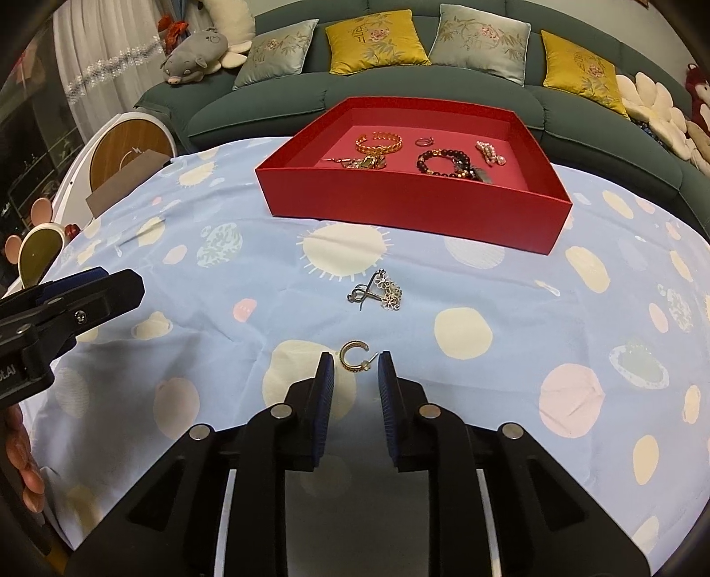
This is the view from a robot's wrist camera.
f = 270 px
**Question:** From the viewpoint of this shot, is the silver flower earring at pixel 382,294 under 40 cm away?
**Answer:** Yes.

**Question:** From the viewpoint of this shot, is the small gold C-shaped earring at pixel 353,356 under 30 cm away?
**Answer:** Yes.

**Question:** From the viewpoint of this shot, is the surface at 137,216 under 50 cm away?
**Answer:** Yes.

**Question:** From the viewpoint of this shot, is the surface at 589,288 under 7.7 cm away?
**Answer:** No.

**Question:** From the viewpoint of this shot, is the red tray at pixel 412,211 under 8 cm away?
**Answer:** No.

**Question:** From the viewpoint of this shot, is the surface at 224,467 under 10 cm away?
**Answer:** Yes.

